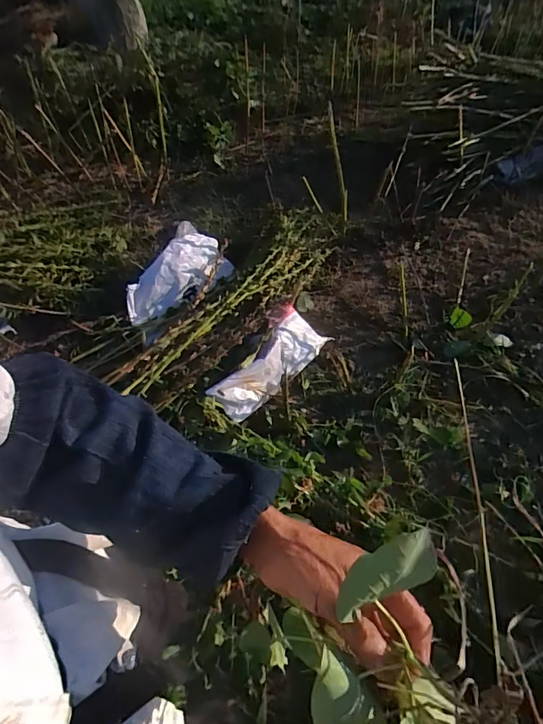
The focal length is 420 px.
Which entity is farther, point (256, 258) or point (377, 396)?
point (256, 258)

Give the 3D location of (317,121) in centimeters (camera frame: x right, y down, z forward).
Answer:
(26.6, -139.0, 244.5)

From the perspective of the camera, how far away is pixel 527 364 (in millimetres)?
1438

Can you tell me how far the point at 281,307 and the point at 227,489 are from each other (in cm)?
122.9

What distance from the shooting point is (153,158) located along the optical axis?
7.650 feet

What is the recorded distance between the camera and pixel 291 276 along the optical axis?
1.629 meters

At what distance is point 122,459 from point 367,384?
1.201 m

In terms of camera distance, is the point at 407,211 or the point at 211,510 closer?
the point at 211,510

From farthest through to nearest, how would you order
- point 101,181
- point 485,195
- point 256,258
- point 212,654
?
1. point 101,181
2. point 485,195
3. point 256,258
4. point 212,654

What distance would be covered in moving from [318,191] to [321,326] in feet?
2.754

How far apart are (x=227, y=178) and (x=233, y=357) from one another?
1274 millimetres

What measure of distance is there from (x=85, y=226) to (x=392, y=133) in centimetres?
155.1

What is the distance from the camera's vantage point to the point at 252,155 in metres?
2.373

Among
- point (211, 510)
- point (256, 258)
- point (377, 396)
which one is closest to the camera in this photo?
point (211, 510)

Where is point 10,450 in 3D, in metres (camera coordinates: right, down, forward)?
(-0.182, 0.062, 0.294)

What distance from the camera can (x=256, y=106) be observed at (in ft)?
8.147

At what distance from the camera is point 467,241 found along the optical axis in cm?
178.8

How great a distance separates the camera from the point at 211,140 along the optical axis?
7.955 ft

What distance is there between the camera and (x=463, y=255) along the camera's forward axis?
68.54 inches

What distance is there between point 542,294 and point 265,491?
162.8cm

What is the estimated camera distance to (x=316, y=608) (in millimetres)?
287

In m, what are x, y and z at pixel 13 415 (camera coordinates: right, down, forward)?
(-0.181, 0.038, 0.297)
